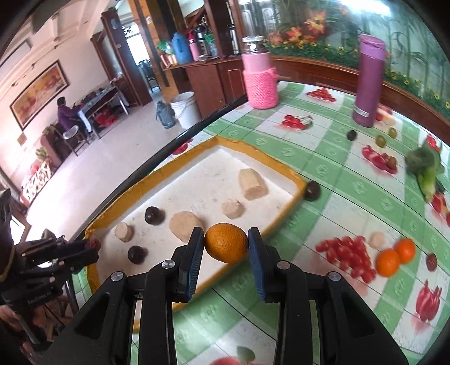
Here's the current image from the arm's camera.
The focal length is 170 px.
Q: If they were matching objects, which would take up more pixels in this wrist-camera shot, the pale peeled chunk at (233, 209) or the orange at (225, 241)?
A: the orange
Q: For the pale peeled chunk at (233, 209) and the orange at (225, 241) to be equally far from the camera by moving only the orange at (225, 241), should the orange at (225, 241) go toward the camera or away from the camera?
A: away from the camera
